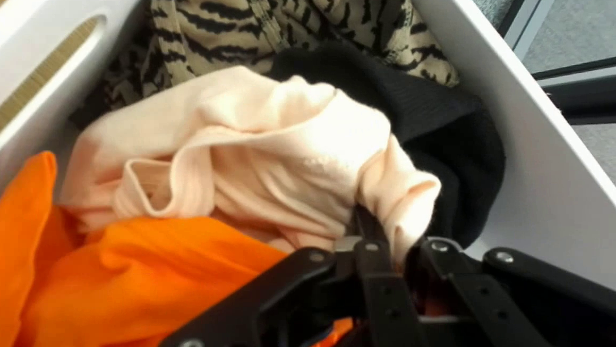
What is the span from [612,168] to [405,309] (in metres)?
1.660

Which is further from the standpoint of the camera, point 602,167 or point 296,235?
point 602,167

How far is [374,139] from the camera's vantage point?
0.151m

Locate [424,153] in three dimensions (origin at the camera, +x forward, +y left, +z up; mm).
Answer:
(204, -61, 11)

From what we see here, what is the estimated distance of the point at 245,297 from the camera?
10.1 cm

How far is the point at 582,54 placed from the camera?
4.205 ft

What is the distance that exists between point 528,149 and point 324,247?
0.122 meters

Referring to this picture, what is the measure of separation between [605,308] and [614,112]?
831 millimetres

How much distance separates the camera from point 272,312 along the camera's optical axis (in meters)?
0.099

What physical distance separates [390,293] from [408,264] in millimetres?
45

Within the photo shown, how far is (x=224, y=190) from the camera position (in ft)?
0.500

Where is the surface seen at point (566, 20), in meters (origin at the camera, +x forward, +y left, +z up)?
(1.247, -0.830, 0.492)

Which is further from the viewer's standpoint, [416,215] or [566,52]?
[566,52]

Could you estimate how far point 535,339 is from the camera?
0.254 ft

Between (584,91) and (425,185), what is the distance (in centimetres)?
81.8

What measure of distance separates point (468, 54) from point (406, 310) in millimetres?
132

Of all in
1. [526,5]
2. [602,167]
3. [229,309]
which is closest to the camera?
[229,309]

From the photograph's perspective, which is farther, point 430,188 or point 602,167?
point 602,167

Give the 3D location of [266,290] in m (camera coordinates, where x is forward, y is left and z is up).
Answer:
(0.104, 0.011, -0.031)

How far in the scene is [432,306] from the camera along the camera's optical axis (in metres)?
0.120

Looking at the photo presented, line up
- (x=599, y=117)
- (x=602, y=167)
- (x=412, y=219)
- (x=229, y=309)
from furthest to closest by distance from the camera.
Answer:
(x=602, y=167) > (x=599, y=117) > (x=412, y=219) > (x=229, y=309)

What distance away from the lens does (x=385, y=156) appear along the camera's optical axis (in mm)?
152

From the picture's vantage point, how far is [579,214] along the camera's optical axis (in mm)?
211
